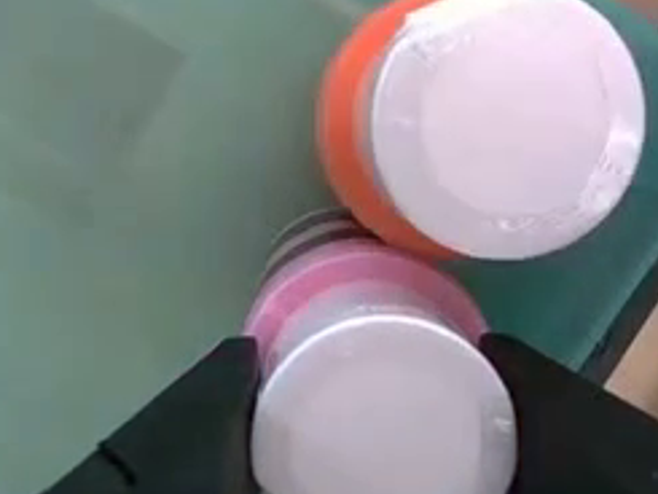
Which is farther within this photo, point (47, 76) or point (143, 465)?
point (47, 76)

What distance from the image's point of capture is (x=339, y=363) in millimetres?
87

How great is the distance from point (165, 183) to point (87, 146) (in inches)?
0.70

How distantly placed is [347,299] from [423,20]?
0.031m

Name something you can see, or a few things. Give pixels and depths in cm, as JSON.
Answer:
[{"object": "orange-red paint bottle", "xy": [484, 119], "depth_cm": 8.4}, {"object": "pink paint bottle", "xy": [374, 422], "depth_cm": 8.8}]

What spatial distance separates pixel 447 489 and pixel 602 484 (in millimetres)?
20

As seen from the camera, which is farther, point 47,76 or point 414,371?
point 47,76

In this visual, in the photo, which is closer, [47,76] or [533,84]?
[533,84]

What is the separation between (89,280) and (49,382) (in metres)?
0.024

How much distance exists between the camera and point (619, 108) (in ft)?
0.275

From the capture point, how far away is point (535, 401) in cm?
8.7

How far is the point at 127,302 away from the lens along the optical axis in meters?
0.185

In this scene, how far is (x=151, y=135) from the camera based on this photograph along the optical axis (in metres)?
0.181

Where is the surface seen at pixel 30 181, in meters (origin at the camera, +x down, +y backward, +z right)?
(-0.014, -0.180, -0.062)

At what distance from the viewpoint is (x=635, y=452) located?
7.5cm

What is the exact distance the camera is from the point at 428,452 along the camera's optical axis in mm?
88

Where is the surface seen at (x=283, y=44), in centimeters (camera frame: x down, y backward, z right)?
(-4.2, -18.0, -1.0)

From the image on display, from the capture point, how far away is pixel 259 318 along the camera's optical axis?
0.108 metres
